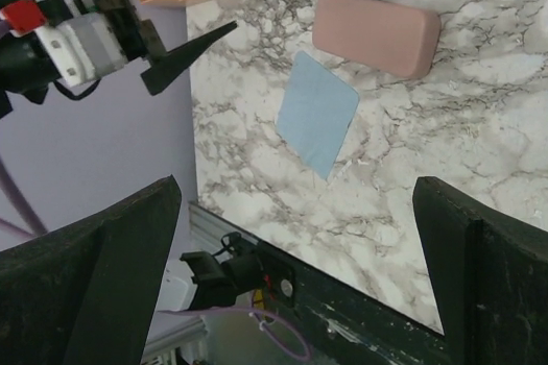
<question>If the end effector travels 50 cm straight along where it's pointed, does it stop short of the light blue cloth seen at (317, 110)?</question>
<answer>no</answer>
<question>Measure the sideways offset of the light blue cloth from the jaws. In cm, please.</question>
<answer>right: 1.7 cm</answer>
